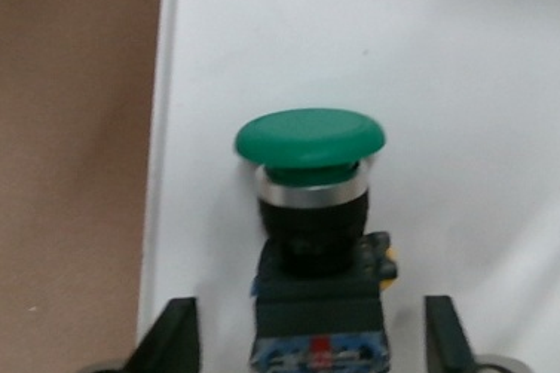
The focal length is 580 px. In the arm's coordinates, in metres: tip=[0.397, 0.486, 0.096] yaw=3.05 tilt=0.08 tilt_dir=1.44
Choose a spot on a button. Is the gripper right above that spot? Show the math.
Button: pixel (309, 263)
Spot straight below the gripper: (310, 320)
Error right in the image ~ 0.000 m
Error up in the image ~ 0.021 m
Image right, in the arm's axes = (cos(yaw), sin(yaw)) = (cos(3.05), sin(3.05)) = (-0.996, 0.091)
Image up, in the arm's axes = (-sin(yaw), cos(yaw)) = (-0.091, -0.996)
Move = error right * image right + error up * image up = 0.000 * (-0.996, 0.091) + 0.021 * (-0.091, -0.996) = (-0.002, -0.021) m
New position = tip + move = (0.397, 0.486) + (-0.002, -0.021) = (0.395, 0.465) m
Distance to move = sqrt((-0.002)**2 + (-0.021)**2) = 0.021 m
Lined up (within 0.02 m)? 0.021 >= 0.02, so no
